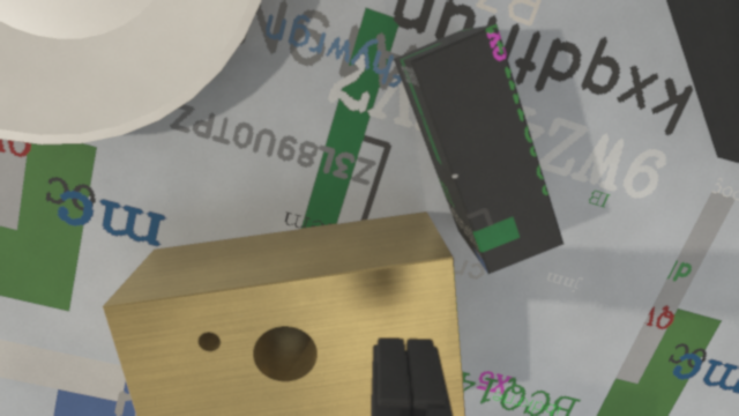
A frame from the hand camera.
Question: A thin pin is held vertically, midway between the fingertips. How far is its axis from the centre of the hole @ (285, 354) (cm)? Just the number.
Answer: 3.6

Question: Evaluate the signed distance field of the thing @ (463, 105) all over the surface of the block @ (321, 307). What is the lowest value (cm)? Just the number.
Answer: 0.9

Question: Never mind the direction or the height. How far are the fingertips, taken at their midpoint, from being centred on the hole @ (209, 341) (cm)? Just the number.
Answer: 5.8

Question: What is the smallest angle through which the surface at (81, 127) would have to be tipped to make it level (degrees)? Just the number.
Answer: 32

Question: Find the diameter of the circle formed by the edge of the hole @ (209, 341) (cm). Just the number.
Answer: 0.7

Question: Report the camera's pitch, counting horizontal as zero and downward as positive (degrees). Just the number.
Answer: 72

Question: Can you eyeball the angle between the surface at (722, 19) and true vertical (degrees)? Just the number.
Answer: 0

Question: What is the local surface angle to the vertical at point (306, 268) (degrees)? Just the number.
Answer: 0

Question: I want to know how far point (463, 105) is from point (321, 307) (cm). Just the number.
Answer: 7.6

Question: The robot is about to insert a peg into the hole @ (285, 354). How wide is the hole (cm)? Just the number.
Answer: 2.1

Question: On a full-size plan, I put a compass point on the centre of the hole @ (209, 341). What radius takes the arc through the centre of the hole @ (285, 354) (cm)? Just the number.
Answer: 2.4

